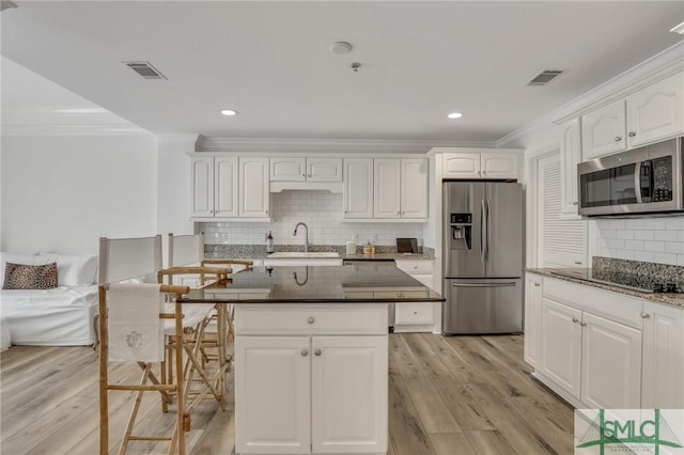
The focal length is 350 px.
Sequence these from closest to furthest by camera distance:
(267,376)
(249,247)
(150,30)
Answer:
(267,376) < (150,30) < (249,247)

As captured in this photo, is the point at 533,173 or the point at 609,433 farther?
the point at 533,173

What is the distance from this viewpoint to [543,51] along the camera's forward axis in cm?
233

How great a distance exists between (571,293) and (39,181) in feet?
20.6

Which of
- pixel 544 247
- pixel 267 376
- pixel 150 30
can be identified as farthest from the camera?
pixel 544 247

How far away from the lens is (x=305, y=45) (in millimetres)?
2244

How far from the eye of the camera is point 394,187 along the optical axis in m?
4.55

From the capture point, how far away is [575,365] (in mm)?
2338

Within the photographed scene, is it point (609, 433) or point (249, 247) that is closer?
point (609, 433)

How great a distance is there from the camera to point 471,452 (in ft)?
6.38

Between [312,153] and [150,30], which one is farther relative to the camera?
[312,153]

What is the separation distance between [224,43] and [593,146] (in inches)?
104

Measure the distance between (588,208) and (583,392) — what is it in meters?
1.26

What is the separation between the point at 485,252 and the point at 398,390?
210 centimetres

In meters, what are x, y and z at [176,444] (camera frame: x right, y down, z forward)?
(-0.92, 1.21, 1.96)

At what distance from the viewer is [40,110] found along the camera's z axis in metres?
4.64

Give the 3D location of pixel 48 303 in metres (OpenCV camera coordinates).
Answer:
(-3.04, 0.79, 3.65)

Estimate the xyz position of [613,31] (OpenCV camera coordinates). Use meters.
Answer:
(1.61, -1.16, 2.08)

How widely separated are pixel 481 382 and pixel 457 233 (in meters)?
1.76

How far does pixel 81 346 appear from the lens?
12.0 ft

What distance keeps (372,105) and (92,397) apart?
10.9 ft

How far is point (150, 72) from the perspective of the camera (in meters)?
2.66

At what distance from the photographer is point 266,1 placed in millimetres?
1818
